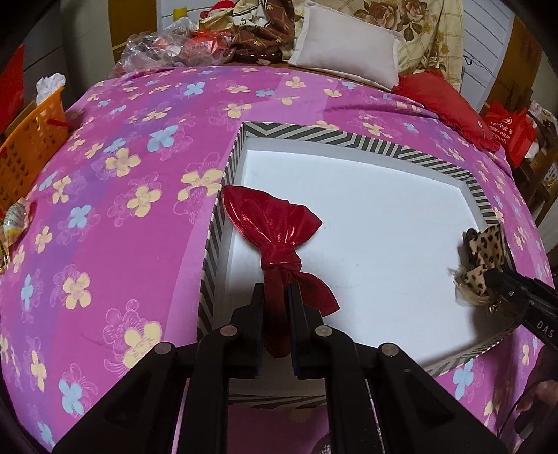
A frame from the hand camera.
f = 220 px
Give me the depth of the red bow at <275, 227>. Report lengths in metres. 0.131 metres
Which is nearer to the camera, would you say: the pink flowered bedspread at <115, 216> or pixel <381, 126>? the pink flowered bedspread at <115, 216>
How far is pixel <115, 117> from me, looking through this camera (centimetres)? 26.8 centimetres
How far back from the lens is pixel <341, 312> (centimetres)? 13.9 centimetres
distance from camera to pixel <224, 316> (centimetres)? 13.0 centimetres
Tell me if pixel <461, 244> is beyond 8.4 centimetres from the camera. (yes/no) yes
